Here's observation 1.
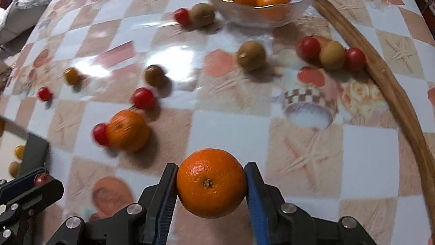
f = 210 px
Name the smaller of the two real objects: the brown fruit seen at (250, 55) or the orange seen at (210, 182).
brown fruit

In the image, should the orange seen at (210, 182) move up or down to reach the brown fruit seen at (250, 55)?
up

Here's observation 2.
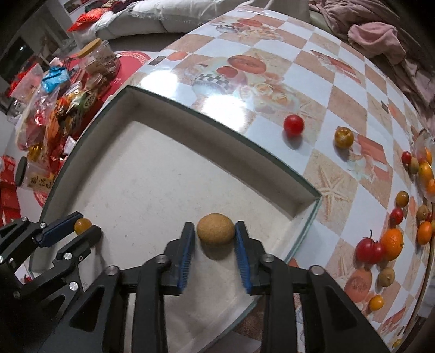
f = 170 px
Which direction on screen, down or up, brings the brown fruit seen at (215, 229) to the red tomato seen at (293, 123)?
up

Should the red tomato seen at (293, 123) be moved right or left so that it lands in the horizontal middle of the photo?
left

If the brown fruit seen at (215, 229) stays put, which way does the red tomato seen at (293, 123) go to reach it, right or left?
left

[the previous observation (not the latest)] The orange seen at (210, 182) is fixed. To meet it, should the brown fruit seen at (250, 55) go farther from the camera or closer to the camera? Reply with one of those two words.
closer

